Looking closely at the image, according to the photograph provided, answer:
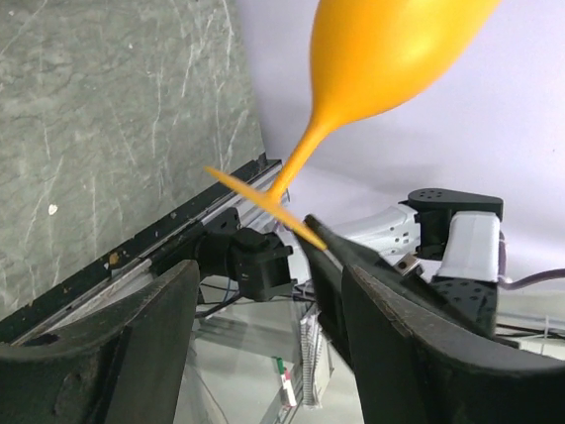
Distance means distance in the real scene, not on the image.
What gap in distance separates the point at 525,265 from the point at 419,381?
759 millimetres

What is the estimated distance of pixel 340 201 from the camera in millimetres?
788

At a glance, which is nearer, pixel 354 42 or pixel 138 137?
pixel 354 42

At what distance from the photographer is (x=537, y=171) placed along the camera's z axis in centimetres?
62.2

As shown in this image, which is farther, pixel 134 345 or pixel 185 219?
pixel 185 219

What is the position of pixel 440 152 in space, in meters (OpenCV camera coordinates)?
(0.269, -0.101, 0.665)

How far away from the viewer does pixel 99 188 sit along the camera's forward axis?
430mm

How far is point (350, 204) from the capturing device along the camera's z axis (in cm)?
78.2

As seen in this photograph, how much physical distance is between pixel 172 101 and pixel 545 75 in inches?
20.71

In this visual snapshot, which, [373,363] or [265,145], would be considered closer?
[373,363]

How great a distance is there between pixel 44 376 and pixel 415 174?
2.329 ft

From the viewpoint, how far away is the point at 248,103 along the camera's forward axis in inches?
27.34

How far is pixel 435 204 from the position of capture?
1.732 ft

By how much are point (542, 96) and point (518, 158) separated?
0.315 ft

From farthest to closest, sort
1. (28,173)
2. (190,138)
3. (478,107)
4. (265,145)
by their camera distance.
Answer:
1. (265,145)
2. (478,107)
3. (190,138)
4. (28,173)

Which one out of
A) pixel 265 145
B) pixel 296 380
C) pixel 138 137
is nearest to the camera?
pixel 138 137

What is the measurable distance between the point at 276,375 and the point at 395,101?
0.774m

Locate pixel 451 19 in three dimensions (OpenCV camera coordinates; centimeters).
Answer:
(7.3, -8.3, 17.0)

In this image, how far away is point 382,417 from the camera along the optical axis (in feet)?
0.316

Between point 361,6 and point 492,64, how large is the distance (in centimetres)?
50.4

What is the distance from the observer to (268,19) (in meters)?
0.682

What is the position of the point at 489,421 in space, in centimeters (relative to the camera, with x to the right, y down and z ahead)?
(2.8, 2.8, 5.2)

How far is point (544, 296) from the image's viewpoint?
0.727 metres
